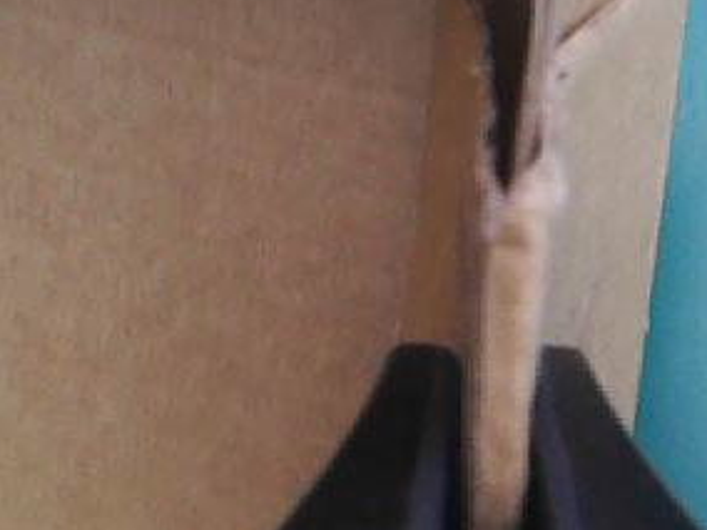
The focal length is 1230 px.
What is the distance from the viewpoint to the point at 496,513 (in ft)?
0.320

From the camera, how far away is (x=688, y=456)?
0.756 feet

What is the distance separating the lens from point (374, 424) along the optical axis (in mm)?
105

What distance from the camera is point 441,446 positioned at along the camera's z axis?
10.1 centimetres

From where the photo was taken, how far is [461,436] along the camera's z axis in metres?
0.102

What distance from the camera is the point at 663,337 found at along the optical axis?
234 millimetres

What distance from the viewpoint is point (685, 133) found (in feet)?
0.777
